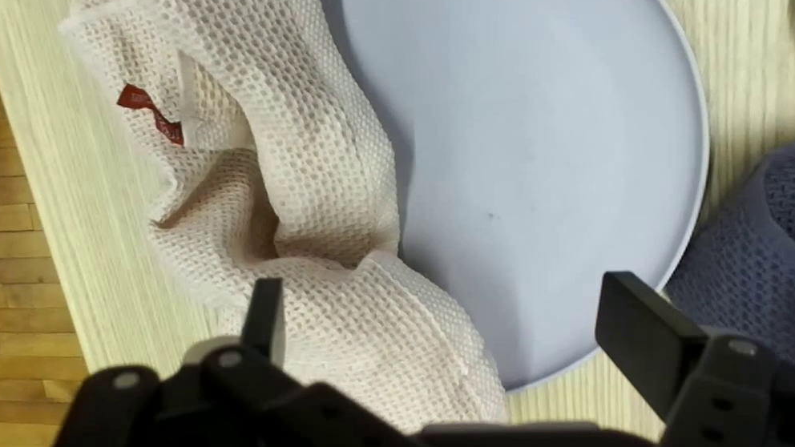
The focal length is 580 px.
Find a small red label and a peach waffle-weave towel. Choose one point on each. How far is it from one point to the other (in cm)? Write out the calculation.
Small red label: at (135, 98), depth ≈ 27.9 cm
Peach waffle-weave towel: at (334, 142), depth ≈ 28.3 cm
Gap in the image plane ≈ 9.7 cm
Depth gap = 28.3 − 27.9 = 0.4 cm
Distance = √(gap in the image plane² + depth gap²) = √(9.7² + 0.4²) = 9.7 cm
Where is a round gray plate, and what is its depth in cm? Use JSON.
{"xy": [550, 126], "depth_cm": 29.4}
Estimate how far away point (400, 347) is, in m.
0.266
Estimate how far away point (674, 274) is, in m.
0.295
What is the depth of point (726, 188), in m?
0.291
